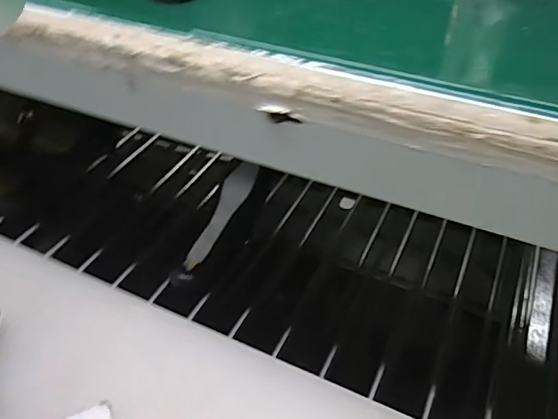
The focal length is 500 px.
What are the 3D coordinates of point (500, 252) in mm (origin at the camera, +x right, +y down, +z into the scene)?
(429, 83, 947)

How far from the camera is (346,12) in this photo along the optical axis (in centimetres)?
49.4

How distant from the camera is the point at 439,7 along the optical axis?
495 millimetres

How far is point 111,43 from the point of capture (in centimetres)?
43.3

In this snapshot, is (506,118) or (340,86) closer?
(506,118)

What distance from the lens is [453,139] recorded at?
1.087ft

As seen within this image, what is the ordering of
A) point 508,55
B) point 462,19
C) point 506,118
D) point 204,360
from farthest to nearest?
point 204,360, point 462,19, point 508,55, point 506,118

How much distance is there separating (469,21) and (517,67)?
9.8 centimetres

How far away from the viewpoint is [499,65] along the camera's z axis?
40.0 centimetres

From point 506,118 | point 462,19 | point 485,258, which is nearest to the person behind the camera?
point 506,118

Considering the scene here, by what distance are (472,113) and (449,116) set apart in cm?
1.7

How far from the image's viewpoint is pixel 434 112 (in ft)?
1.10

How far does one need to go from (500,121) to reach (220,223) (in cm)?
46.6

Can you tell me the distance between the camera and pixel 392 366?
61.3 cm

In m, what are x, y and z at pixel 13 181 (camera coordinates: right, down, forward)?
(-0.422, -0.045, 0.818)

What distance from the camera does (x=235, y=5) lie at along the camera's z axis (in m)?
0.51

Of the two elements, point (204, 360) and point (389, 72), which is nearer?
point (389, 72)

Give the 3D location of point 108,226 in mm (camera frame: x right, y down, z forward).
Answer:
(-262, 25, 785)

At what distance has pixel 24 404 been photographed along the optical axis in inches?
20.56

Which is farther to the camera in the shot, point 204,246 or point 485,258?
point 485,258

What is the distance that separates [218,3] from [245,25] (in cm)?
6.7

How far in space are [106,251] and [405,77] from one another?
0.55 m

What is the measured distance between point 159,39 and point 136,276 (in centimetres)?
38.8
